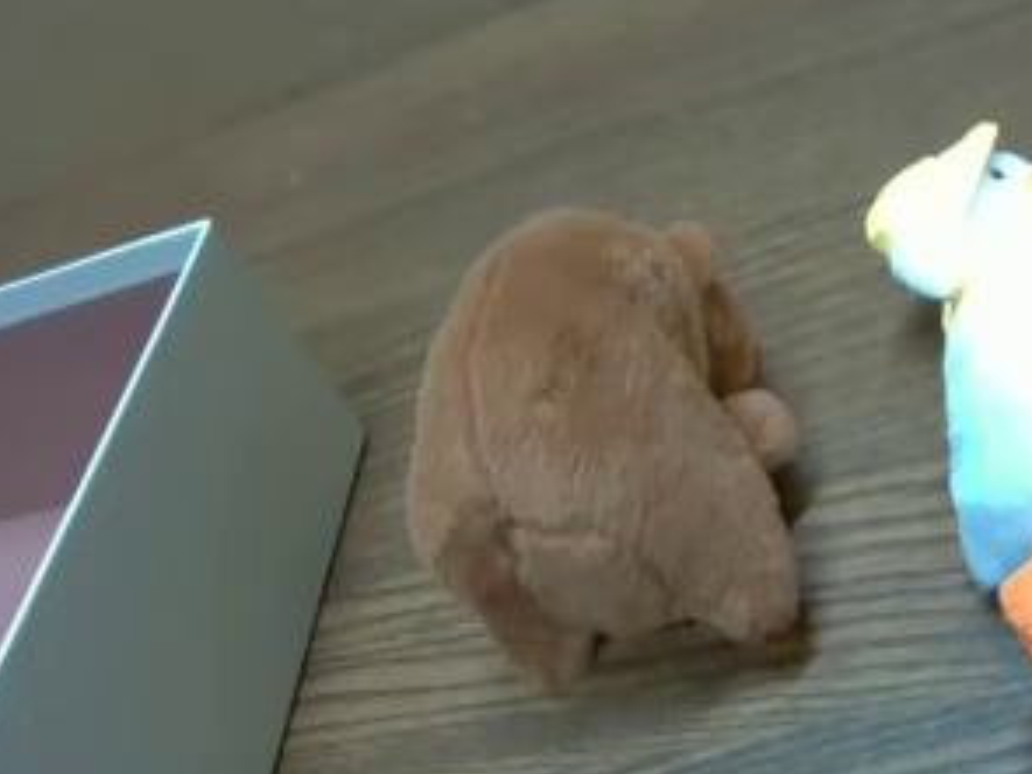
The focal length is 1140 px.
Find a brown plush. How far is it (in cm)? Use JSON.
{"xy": [603, 439], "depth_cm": 23.3}
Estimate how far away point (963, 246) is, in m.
0.251
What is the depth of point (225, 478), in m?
0.294
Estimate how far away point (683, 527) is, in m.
0.238
